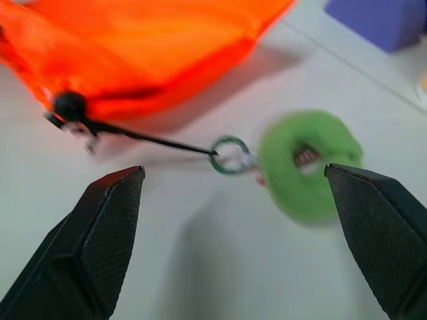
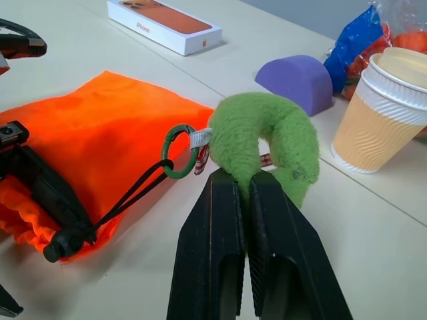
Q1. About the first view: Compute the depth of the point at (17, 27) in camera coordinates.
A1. Approx. 13.3cm.

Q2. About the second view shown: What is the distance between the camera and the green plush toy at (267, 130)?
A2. Approx. 11.0cm.

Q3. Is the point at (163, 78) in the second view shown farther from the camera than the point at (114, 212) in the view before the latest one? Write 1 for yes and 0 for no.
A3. 1

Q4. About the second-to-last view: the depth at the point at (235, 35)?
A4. Approx. 18.6cm.

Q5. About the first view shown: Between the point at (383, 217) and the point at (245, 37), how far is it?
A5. Approx. 16.3cm.

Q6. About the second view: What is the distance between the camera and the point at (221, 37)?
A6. Approx. 47.3cm.

